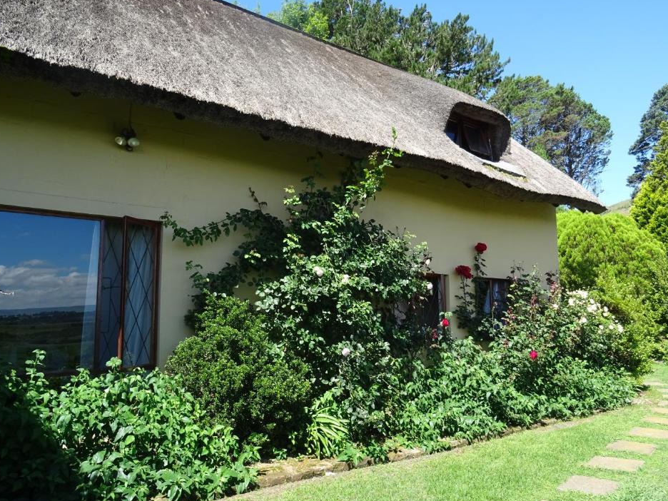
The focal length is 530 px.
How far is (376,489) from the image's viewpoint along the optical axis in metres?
3.86

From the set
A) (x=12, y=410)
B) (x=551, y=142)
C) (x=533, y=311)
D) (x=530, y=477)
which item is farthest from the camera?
(x=551, y=142)

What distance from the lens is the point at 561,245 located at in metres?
16.0

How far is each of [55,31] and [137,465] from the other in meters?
3.41

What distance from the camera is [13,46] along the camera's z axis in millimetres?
3875

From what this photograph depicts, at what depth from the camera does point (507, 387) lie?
244 inches

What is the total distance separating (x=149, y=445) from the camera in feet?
12.0

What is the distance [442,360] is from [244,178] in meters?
3.19

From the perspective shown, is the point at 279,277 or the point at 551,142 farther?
the point at 551,142

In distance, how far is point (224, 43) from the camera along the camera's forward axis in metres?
6.19

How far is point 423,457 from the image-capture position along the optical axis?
191 inches

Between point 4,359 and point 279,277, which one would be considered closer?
point 4,359

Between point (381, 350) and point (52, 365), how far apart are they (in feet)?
9.87

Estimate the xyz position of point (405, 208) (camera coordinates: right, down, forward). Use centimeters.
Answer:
(101, -59, 749)

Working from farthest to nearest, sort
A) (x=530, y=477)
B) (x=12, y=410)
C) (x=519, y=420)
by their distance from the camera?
(x=519, y=420)
(x=530, y=477)
(x=12, y=410)

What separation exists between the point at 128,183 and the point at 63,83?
1035mm

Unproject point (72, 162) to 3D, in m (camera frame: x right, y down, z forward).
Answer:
(-2.29, -0.77, 4.66)

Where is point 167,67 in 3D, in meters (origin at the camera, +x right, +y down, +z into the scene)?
(-1.50, -1.64, 4.79)

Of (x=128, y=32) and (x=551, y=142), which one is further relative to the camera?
(x=551, y=142)

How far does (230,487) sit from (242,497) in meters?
0.13

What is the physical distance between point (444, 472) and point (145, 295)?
10.2ft

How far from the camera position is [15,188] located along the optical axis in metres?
4.37

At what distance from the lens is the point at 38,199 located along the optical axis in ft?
14.7
